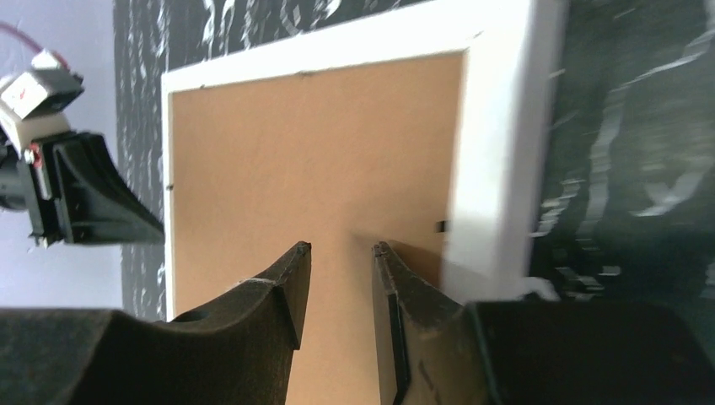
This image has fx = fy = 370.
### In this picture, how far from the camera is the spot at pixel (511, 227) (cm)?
About 11.9 cm

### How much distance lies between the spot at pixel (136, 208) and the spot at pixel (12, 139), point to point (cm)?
About 10.8 cm

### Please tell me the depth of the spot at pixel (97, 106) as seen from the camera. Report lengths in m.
About 0.605 m

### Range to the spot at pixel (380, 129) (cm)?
About 15.5 cm

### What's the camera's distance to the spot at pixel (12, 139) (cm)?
About 30.8 cm

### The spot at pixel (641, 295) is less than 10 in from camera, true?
Yes

